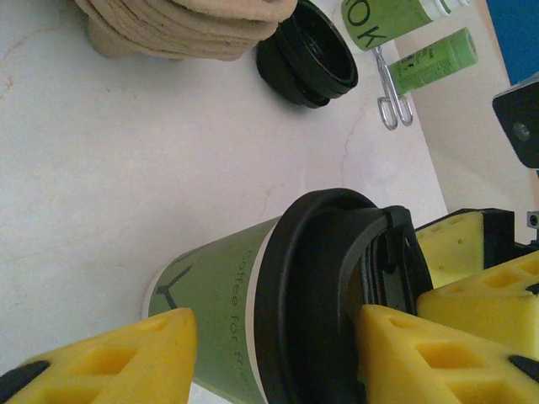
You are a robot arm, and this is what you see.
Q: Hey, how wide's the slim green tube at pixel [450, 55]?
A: ~4.6 cm
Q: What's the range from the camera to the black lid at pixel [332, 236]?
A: ~9.2 cm
